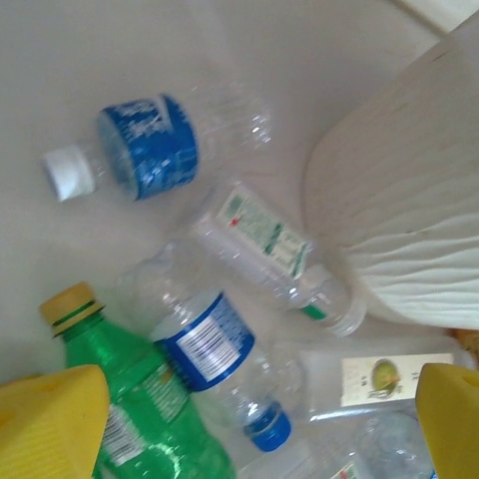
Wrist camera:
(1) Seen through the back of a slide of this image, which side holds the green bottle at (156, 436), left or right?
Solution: right
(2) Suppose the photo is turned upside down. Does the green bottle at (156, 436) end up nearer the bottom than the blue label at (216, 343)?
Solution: no
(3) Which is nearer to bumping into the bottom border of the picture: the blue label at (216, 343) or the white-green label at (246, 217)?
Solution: the blue label
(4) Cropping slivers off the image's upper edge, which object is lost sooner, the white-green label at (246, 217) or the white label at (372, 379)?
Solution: the white-green label
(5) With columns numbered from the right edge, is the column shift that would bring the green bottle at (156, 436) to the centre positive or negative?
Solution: negative
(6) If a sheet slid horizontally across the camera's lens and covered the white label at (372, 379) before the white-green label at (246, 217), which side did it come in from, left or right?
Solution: right
